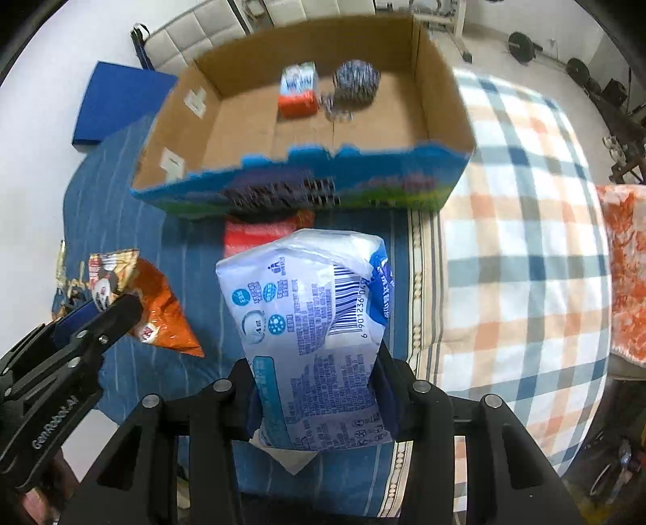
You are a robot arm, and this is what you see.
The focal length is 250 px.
[request] Need depth of pixel 138,425 from the camera.
1. 54 mm
2. 101 mm
[reply] 1.
[request] Tell me the distance from the viewpoint to pixel 266,81.
1. 223 mm
2. 339 mm
3. 517 mm
[reply] 2.
[request] How far does the camera sit from pixel 313,405?
1. 40 mm
2. 86 mm
[reply] 2.
[request] What's the distance from my viewpoint to pixel 300,416?
1. 87 mm
2. 18 mm
3. 40 mm
4. 8 mm
[reply] 1.
